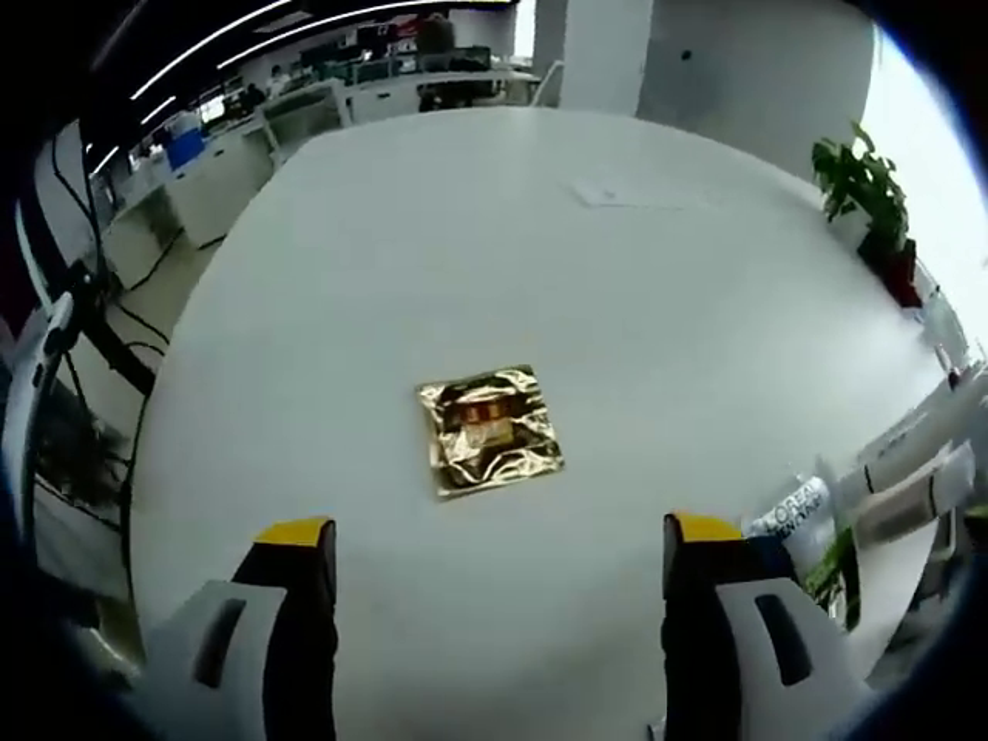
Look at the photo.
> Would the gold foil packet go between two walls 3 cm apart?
no
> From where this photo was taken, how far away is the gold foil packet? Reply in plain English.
The gold foil packet is at a depth of 16.9 cm.
